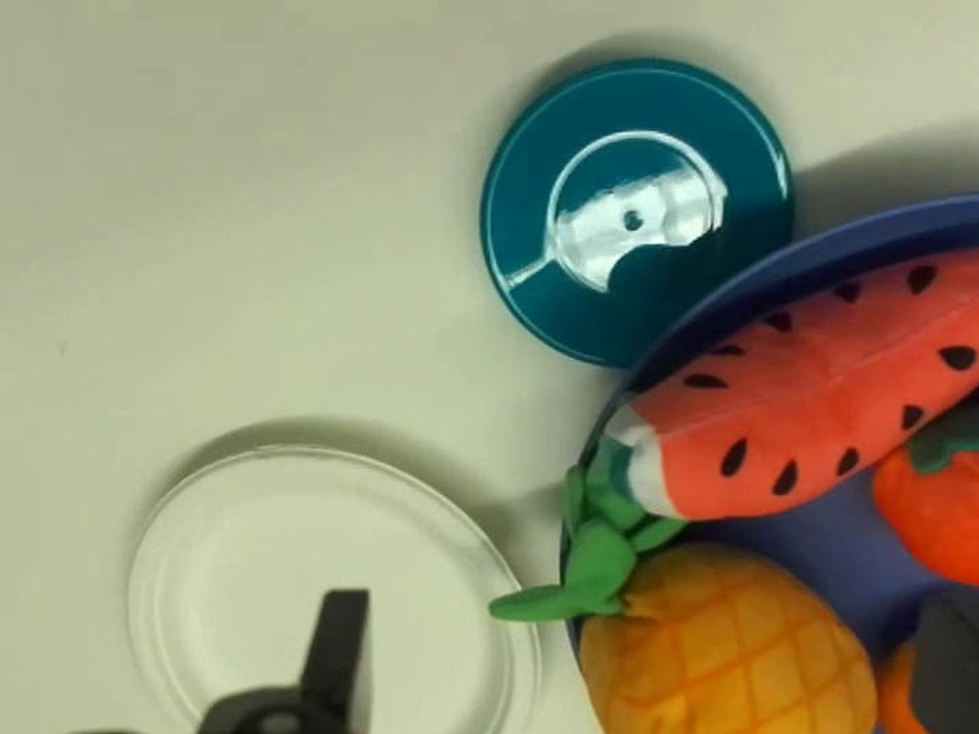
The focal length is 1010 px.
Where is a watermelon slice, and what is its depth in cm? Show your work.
Position in the image: (839, 377)
Edge pixels: (778, 308), (868, 466)
Span in pixels = √((868 − 778)² + (466 − 308)²) = 182 px
Real span ≈ 5.3 cm
Distance = focal length × real span / span in pixels = 1010 × 5.3 / 182 = 29.4 cm
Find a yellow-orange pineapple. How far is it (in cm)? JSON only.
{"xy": [726, 689], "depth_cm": 30.1}
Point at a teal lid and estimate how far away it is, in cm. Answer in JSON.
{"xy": [638, 212], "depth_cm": 32.8}
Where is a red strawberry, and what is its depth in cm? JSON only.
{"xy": [972, 496], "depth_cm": 29.2}
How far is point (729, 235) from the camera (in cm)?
32.6
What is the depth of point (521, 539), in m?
0.392
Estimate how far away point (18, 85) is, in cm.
35.9
